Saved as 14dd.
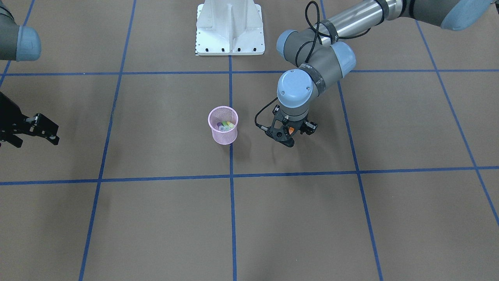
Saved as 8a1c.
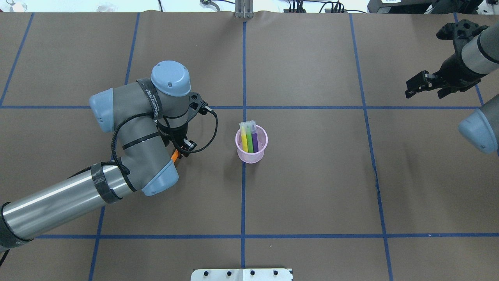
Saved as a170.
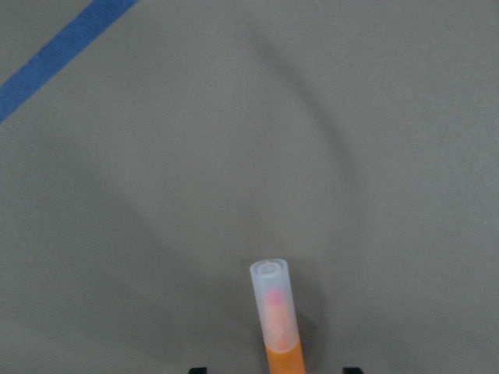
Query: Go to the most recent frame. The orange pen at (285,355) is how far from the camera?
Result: 155 millimeters
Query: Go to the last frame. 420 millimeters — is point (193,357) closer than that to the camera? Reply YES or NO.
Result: YES
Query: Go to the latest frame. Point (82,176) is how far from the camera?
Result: 151 millimeters
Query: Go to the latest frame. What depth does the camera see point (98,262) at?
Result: 162 millimeters
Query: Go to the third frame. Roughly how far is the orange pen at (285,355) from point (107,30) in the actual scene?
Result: 148 millimeters
